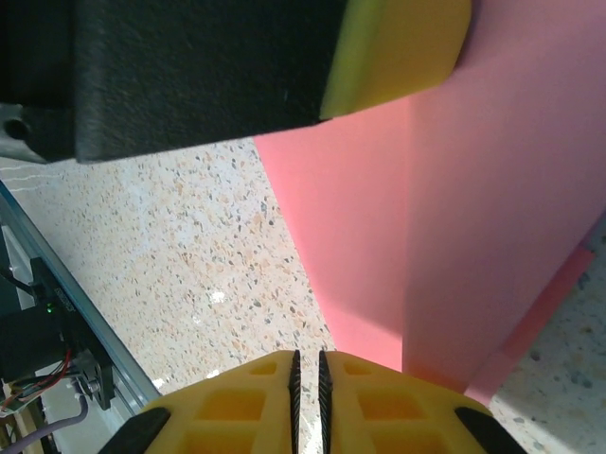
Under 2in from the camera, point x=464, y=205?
no
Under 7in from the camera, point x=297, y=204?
yes
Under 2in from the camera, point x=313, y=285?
no
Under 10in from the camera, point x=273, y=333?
yes
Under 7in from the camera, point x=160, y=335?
no
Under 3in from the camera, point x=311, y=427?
no
